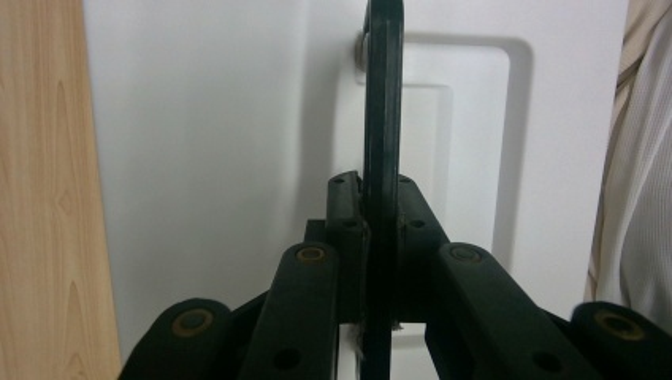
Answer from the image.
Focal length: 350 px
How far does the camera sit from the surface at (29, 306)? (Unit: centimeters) Around 31.5 centimeters
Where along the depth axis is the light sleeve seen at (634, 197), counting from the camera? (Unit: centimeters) Around 31.2 centimeters
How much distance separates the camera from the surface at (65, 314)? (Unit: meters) Around 0.317 meters
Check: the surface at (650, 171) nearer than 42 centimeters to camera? Yes
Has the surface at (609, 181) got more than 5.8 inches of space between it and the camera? Yes
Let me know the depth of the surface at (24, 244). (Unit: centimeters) Around 30.5 centimeters
